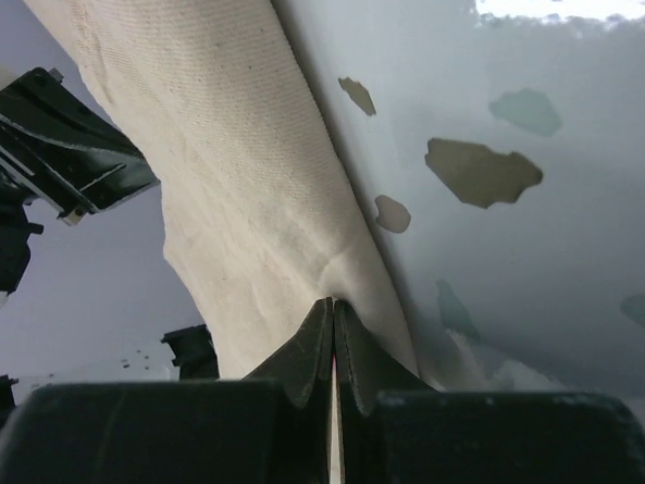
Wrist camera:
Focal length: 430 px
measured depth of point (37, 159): 31.4 centimetres
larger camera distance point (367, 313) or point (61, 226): Point (61, 226)
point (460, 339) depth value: 9.2 centimetres
